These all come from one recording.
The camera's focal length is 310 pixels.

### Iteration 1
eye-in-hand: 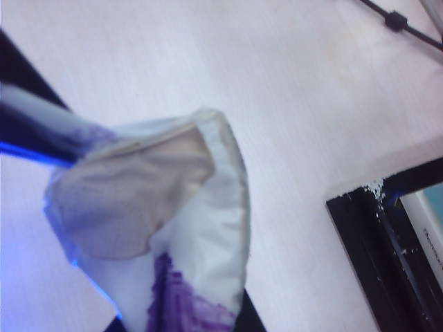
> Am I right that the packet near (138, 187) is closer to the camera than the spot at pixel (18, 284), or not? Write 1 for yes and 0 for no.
1
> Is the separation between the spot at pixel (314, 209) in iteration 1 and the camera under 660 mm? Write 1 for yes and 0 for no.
1

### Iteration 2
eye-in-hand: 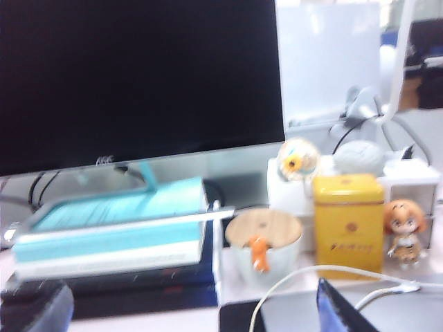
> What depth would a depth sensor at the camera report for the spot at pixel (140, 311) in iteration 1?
Maybe 72 mm.
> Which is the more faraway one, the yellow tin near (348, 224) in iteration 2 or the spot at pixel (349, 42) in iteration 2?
I'd go with the spot at pixel (349, 42) in iteration 2.
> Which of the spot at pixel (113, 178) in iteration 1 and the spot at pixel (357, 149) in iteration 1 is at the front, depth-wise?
The spot at pixel (113, 178) in iteration 1 is nearer the lens.
